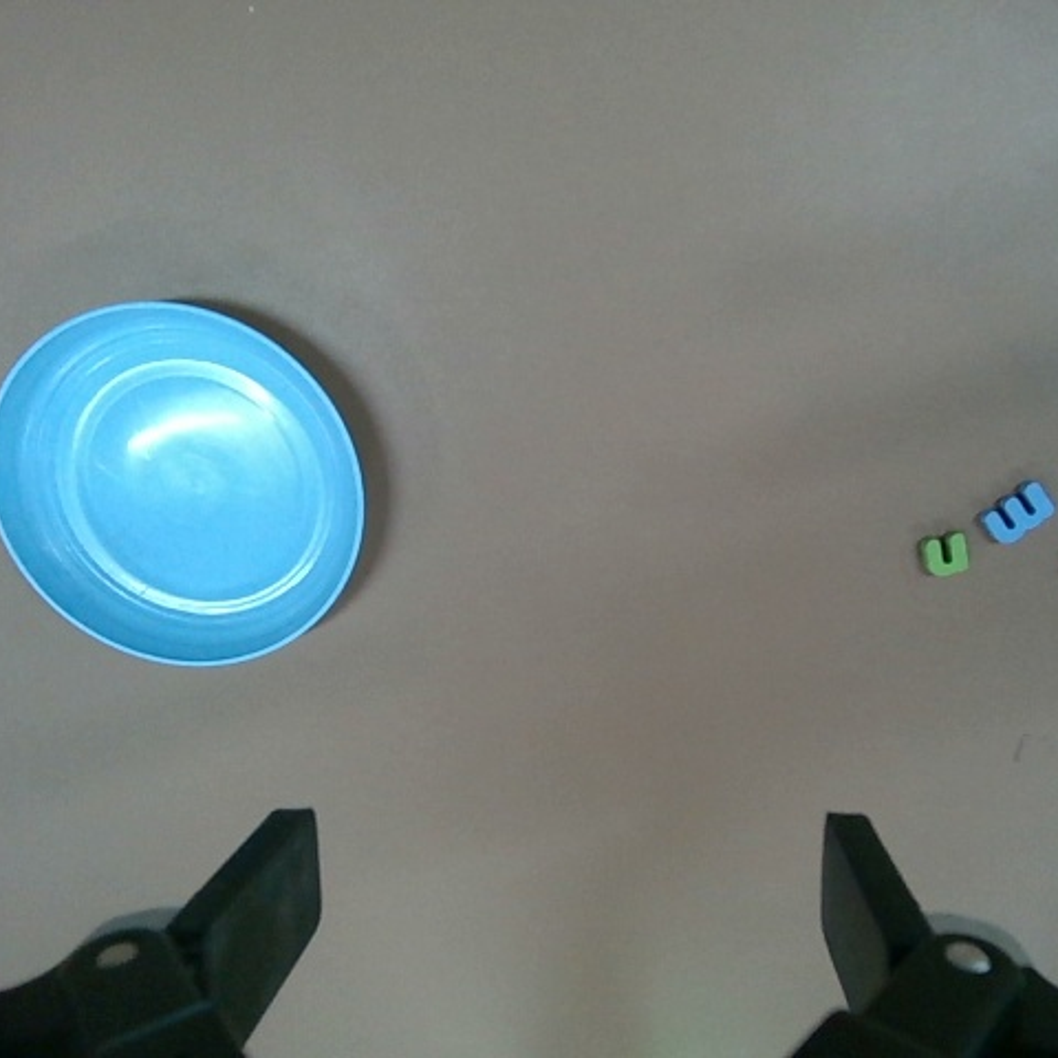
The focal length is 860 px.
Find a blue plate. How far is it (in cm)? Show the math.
Location: (173, 483)
Opposite edges: (34, 344), (313, 623)
Size in the image = √((313 - 34)² + (623 - 344)²) = 395 px
Physical size ≈ 20.0 cm
Distance = focal length × physical size / size in the image = 860 × 20.0 / 395 = 43.5 cm
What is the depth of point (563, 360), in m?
0.467
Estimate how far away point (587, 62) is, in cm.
42.7
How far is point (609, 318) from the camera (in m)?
0.462
